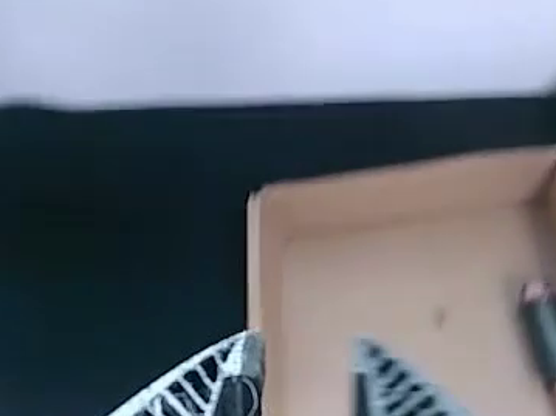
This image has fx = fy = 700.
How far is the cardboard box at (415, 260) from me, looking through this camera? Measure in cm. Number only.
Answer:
35.2
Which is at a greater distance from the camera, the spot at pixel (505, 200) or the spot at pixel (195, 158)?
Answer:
spot at pixel (195, 158)
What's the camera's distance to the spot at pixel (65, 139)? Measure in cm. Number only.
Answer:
44.9
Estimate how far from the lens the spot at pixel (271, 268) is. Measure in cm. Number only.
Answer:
34.6
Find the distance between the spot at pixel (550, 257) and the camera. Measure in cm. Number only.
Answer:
33.3
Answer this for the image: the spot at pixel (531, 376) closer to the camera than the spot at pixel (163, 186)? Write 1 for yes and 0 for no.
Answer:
1
